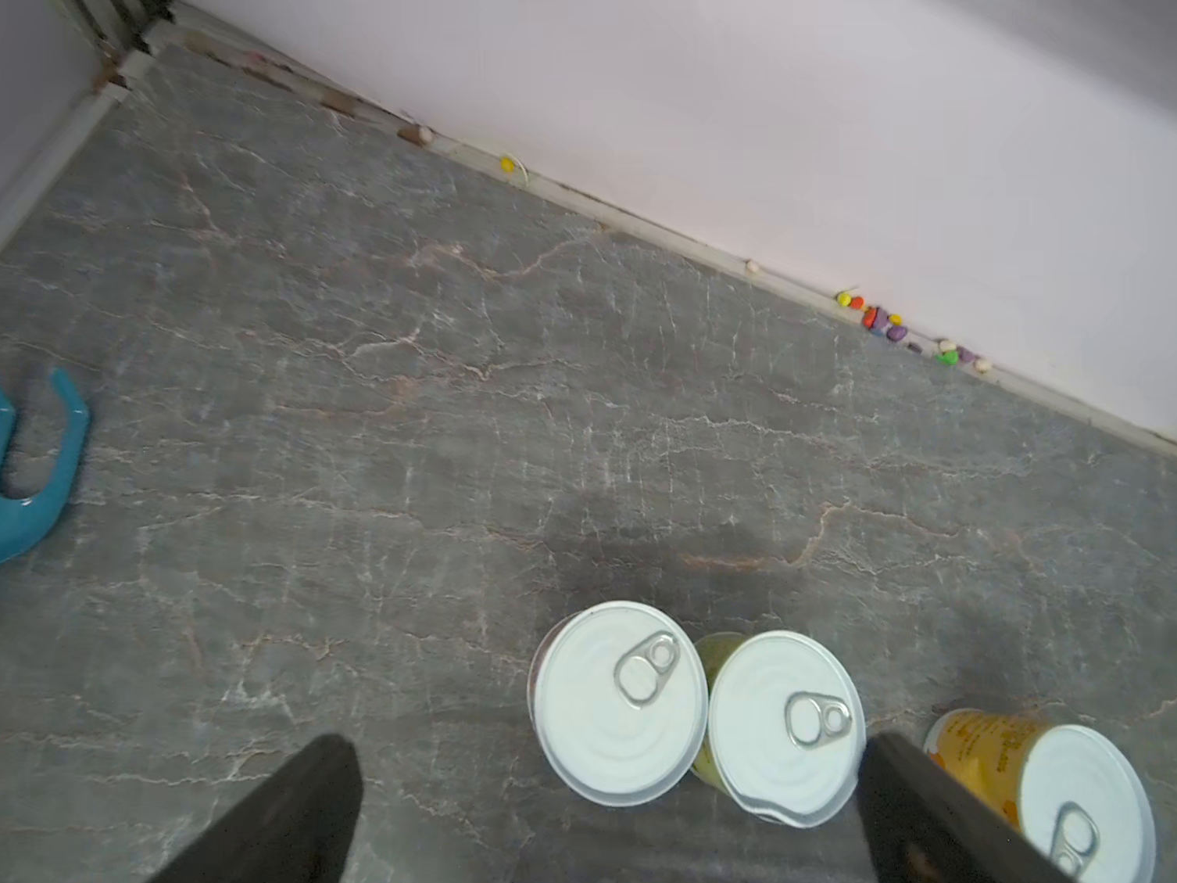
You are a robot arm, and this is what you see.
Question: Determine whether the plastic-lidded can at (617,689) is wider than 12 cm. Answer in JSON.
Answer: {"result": false}

